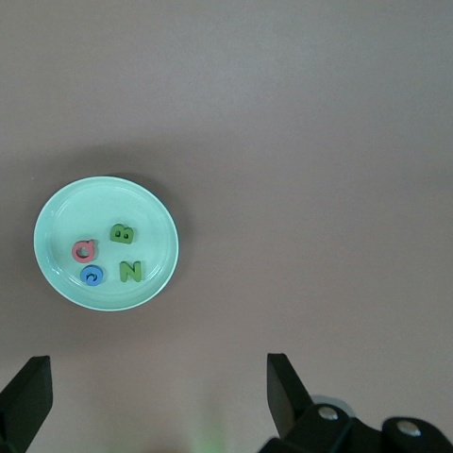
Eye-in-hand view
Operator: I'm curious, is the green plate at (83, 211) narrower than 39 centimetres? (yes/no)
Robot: Yes
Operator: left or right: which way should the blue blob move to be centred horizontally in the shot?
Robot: Right
